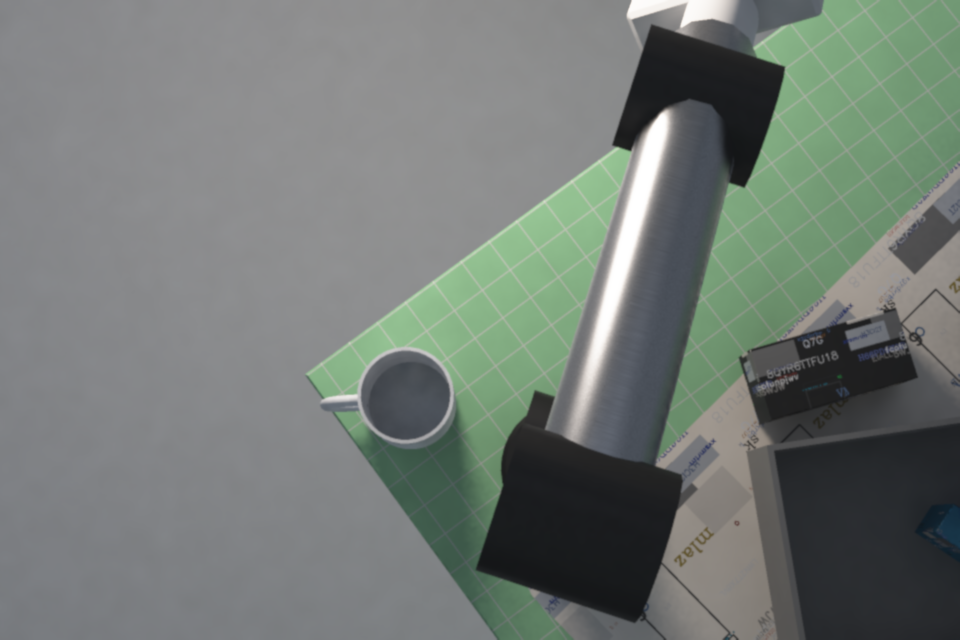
> Please compute the straight-line distance between the box located at (x=827, y=366) and the mug located at (x=402, y=398).
A. 0.7 meters
B. 0.4 meters
B
> How far into the scene is the mug located at (x=402, y=398), counting from the camera?
A. 0.6 meters
B. 1.6 meters
C. 2.7 meters
D. 1.0 meters
B
> How far does point (x=537, y=565) sit from point (x=944, y=525)?
A. 1.1 meters
B. 0.6 meters
C. 1.8 meters
B
> What's the z-distance of point (x=275, y=62) from the camera?
A. 0.6 meters
B. 2.6 meters
C. 0.3 meters
D. 1.2 meters
B
> What distance separates point (x=275, y=62) from point (x=929, y=613)?
A. 2.3 meters
B. 1.4 meters
B
> delta depth point (x=929, y=613) vs point (x=537, y=565)?
A. 0.3 meters
B. 1.2 meters
C. 0.1 meters
D. 0.6 meters
D
